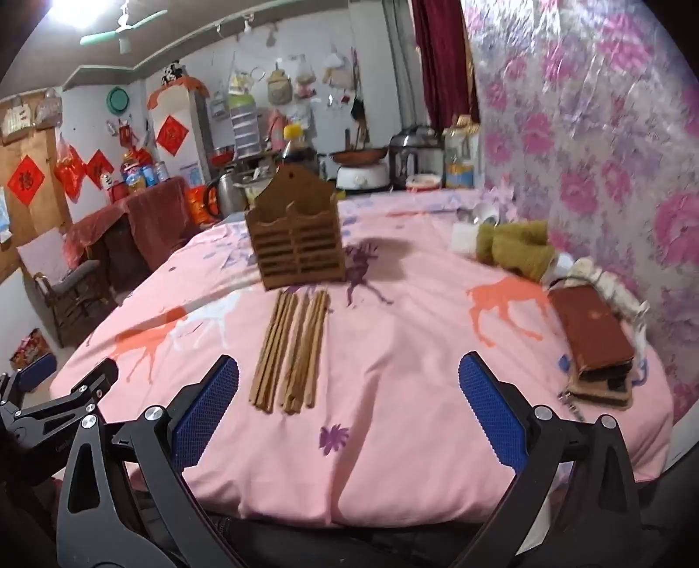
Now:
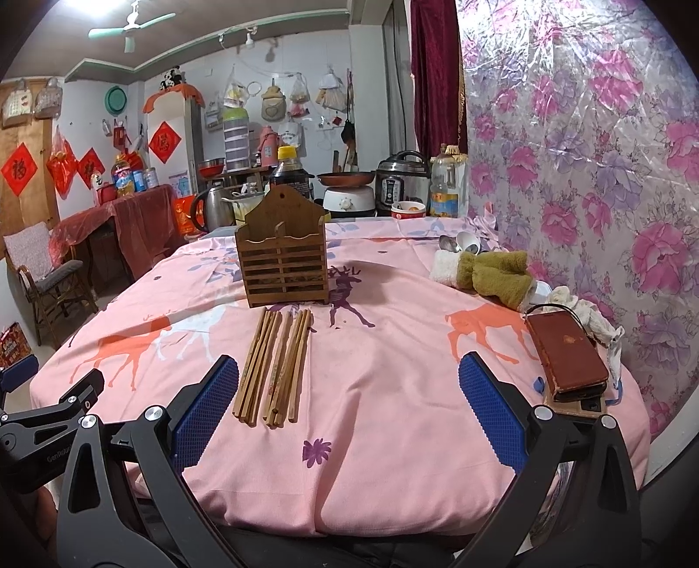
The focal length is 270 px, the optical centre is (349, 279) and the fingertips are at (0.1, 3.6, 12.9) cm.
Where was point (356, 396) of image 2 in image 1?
[375, 378]
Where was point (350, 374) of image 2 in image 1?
[369, 355]
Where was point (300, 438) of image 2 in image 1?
[317, 424]
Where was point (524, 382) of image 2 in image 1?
[548, 360]
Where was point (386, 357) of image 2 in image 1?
[405, 335]
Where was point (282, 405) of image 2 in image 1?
[298, 390]
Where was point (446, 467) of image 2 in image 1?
[468, 452]
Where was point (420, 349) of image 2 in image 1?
[441, 326]
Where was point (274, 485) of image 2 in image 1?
[290, 474]
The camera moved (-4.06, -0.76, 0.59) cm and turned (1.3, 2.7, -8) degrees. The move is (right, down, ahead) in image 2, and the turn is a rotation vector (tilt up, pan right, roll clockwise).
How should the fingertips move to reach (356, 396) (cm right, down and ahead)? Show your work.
Same point in image 1: (375, 378)
Lens distortion: small
Corrected for the turn = (375, 378) rotated by (-1.3, -2.7, 8) degrees = (348, 387)
Shift in y = 387 - 396 = -9 px, too small to triangulate
Depth by eye: about 26.6 cm
Right of the camera: about 0.7 cm
Down from the camera: about 12.4 cm
From the fingertips = (right, down, depth) - fingertips = (0.7, 12.4, 26.6) - (0.1, 3.6, 12.9) = (0.6, 8.8, 13.7) cm
Between the fingers? no
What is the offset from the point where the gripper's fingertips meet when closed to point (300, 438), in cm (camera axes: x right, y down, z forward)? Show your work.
Same point in image 1: (317, 424)
Lens distortion: too large to triangulate
Depth by eye: about 22.1 cm
Right of the camera: about -4.7 cm
Down from the camera: about 15.1 cm
From the fingertips = (right, down, depth) - fingertips = (-4.7, 15.1, 22.1) - (0.1, 3.6, 12.9) = (-4.8, 11.5, 9.2) cm
Between the fingers? no
